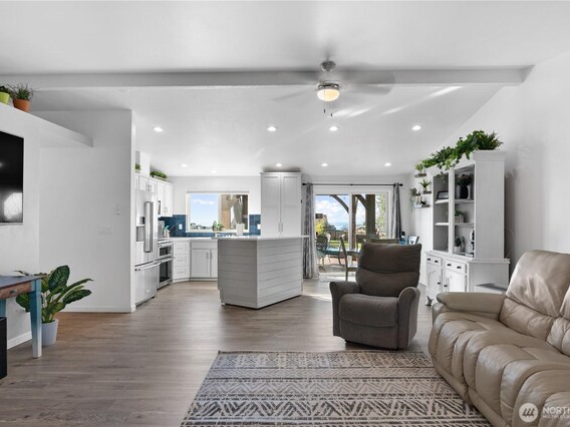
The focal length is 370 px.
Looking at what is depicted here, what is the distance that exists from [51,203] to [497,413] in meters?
5.42

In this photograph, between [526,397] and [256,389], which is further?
[256,389]

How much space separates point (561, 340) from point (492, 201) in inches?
91.3

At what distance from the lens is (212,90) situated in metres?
4.77

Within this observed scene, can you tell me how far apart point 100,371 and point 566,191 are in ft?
14.9

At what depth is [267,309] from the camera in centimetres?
516

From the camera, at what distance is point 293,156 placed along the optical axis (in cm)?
717

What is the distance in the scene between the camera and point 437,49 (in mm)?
3500

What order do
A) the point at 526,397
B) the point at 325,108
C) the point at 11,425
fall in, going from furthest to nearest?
the point at 325,108, the point at 11,425, the point at 526,397

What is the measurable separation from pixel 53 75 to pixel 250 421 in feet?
13.5

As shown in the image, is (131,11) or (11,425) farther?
(131,11)

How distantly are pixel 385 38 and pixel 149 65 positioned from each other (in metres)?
2.41

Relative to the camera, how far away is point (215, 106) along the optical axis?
17.1 feet

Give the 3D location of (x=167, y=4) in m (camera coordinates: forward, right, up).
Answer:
(2.78, -0.89, 1.58)

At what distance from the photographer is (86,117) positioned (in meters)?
5.03

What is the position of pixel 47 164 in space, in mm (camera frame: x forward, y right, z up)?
(4982, -3209, 658)

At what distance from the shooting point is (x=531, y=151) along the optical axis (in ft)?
13.4

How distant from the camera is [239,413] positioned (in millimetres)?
2373

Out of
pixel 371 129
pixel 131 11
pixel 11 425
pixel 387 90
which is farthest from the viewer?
pixel 371 129

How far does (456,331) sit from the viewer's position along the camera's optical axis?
101 inches

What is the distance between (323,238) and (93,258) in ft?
15.4

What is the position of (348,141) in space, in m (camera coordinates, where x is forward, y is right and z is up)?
(6.45, 1.13, 1.27)
